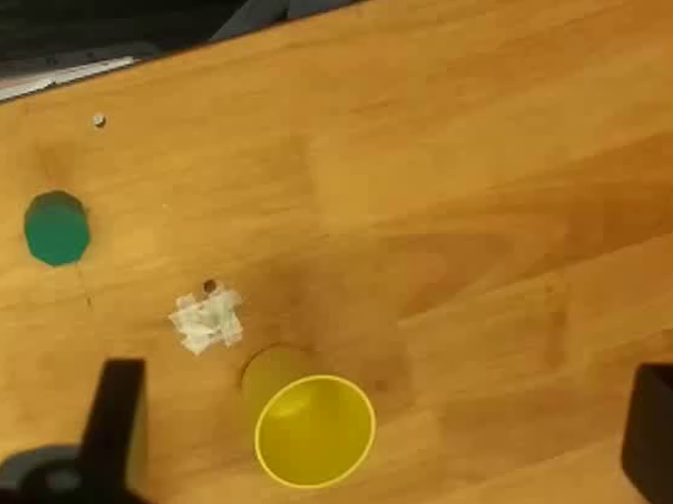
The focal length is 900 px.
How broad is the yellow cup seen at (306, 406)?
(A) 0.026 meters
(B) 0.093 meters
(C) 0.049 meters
B
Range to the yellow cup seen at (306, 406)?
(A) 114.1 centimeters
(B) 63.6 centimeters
B
